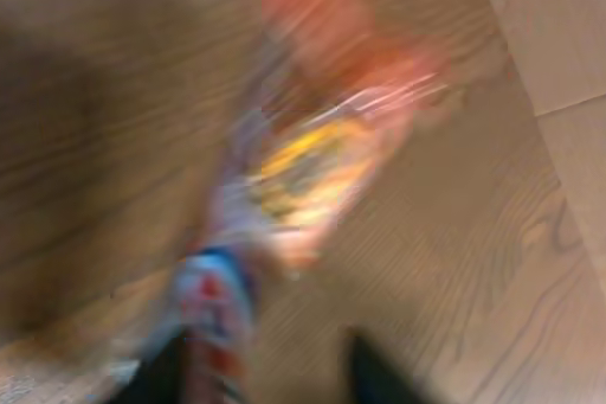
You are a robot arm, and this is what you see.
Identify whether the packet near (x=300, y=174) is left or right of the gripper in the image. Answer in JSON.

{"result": "right"}

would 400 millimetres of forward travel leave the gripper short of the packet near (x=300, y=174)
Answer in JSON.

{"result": false}

